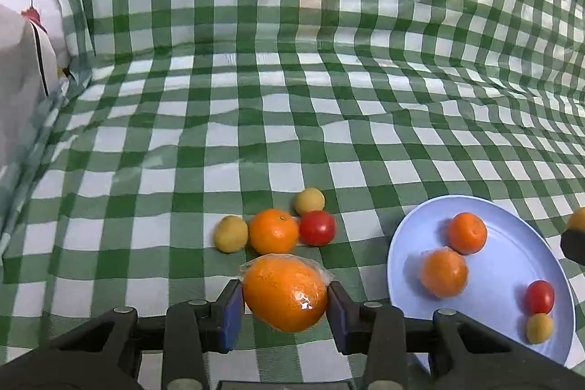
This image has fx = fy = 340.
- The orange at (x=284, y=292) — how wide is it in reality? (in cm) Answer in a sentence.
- Width-wise, the orange at (x=284, y=292) comes in at 3.8 centimeters.
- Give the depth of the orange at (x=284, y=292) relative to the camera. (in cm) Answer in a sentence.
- From the look of it, the orange at (x=284, y=292) is 13.5 centimeters from the camera.
